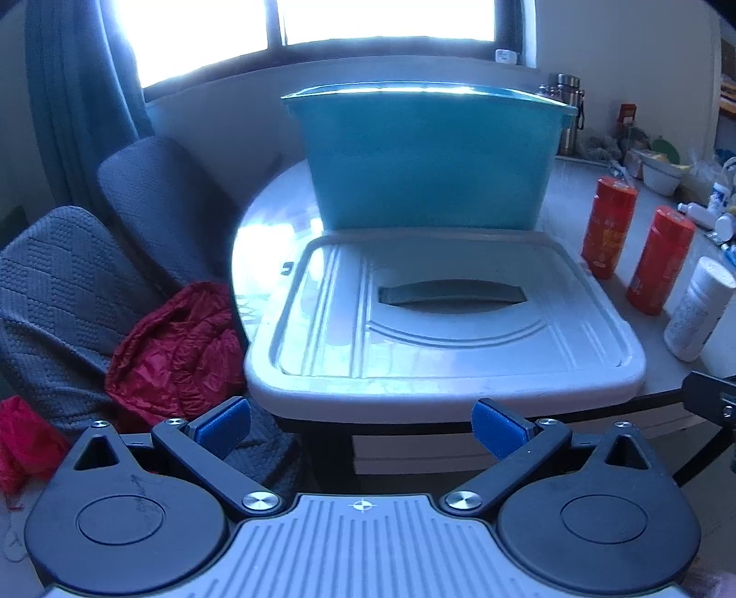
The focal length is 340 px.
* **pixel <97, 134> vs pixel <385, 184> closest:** pixel <385, 184>
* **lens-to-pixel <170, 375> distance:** 57.4 cm
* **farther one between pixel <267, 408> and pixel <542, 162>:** pixel <542, 162>
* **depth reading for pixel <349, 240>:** 37.4 cm
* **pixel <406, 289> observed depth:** 30.2 cm
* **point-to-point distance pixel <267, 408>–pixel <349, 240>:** 21.5 cm
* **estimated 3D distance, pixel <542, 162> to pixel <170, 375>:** 67.0 cm
